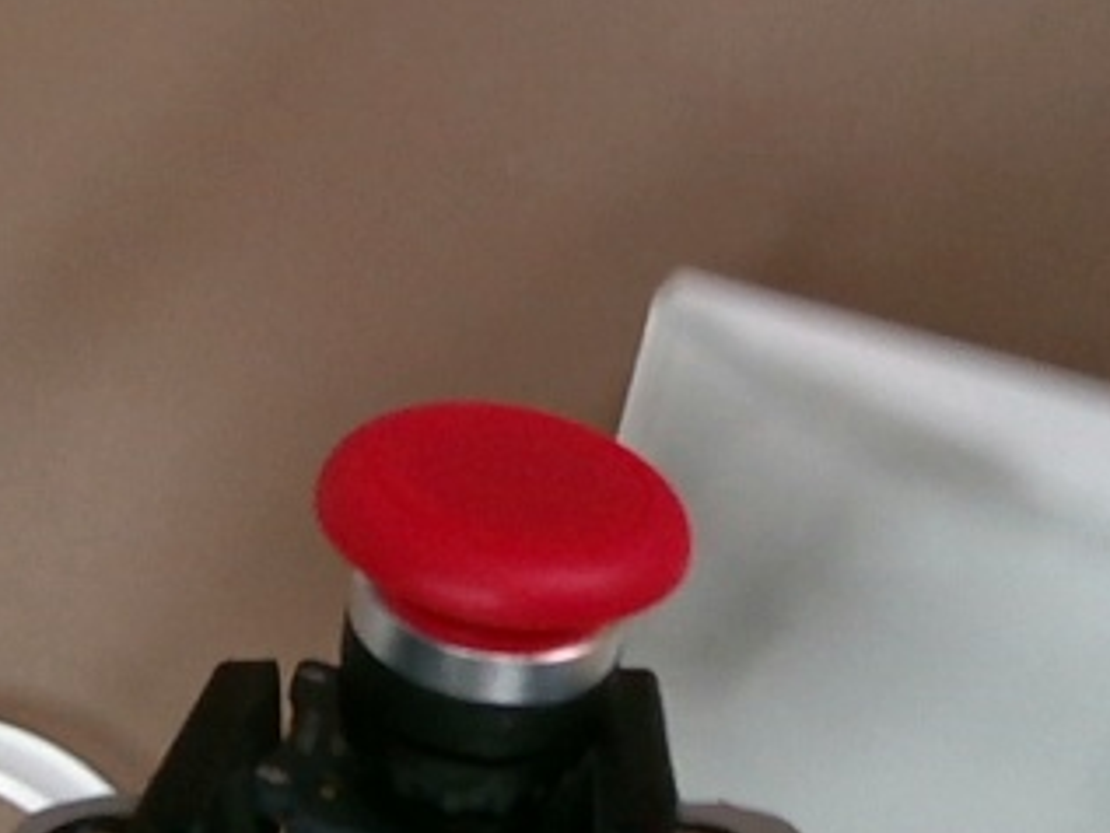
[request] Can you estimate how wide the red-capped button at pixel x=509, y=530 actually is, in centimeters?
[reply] 3.7 cm
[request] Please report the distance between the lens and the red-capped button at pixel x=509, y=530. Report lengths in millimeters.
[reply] 134 mm
